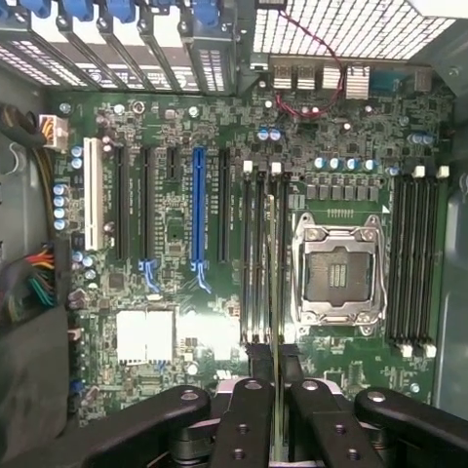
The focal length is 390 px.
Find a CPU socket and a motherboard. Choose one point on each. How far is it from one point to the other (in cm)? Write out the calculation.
CPU socket: pixel (337, 285), depth ≈ 32.3 cm
Motherboard: pixel (229, 223), depth ≈ 31.5 cm
Difference across the image ≈ 10.4 cm
Depth difference = 32.3 - 31.5 = 0.8 cm
Distance = √(difference across the image² + depth difference²) = √(10.4² + 0.8²) = 10.4 cm
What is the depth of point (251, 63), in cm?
28.0
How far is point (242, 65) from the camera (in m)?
0.29
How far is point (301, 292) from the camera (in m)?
0.32
